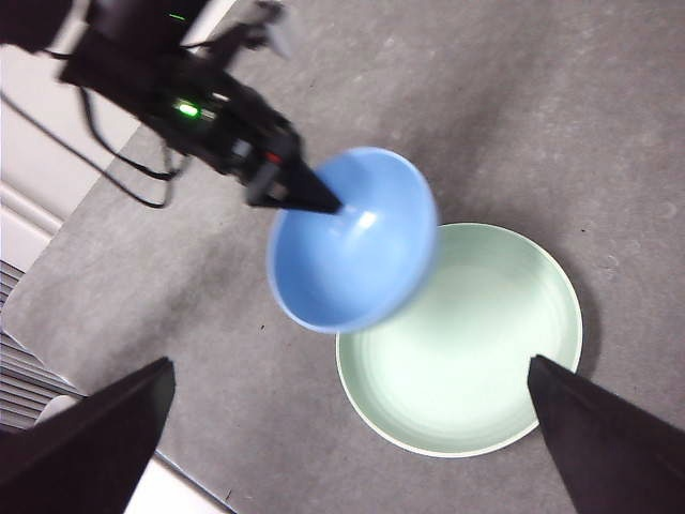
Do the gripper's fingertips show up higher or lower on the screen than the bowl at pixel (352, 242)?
lower
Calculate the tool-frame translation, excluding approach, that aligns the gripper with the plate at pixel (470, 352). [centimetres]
right 9.7 cm and down 14.5 cm
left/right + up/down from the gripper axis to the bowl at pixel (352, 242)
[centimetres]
right 0.1 cm and down 6.4 cm
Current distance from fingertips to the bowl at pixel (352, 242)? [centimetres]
28.5 cm
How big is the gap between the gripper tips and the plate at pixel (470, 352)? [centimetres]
29.3 cm
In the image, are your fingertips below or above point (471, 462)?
above
